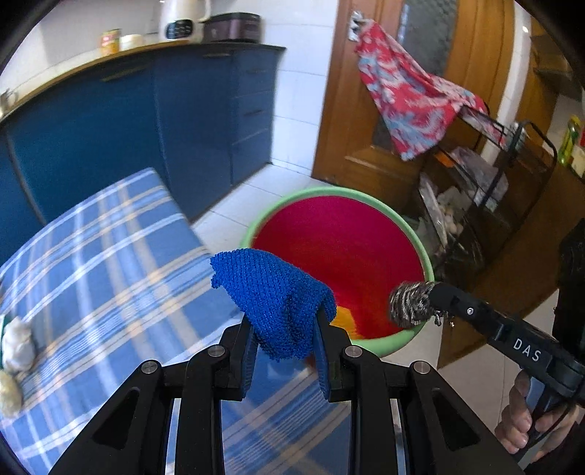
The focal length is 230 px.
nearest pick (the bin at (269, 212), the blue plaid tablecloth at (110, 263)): blue plaid tablecloth
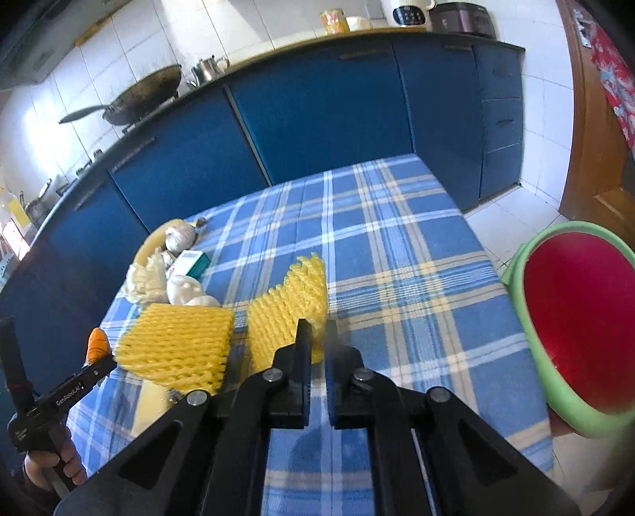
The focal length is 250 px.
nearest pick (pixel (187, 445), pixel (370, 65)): pixel (187, 445)
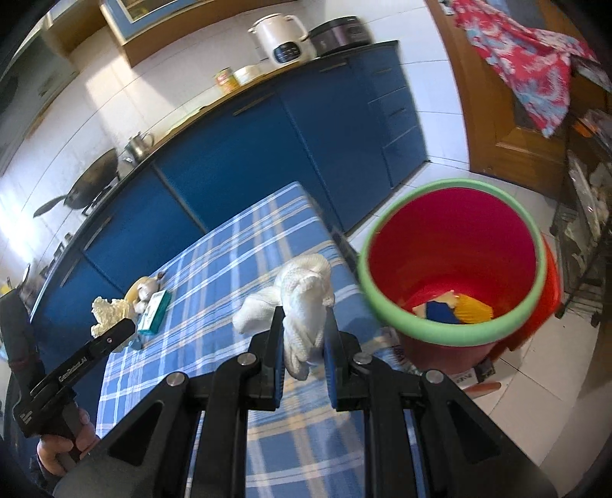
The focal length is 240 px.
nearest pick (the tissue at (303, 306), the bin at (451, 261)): tissue
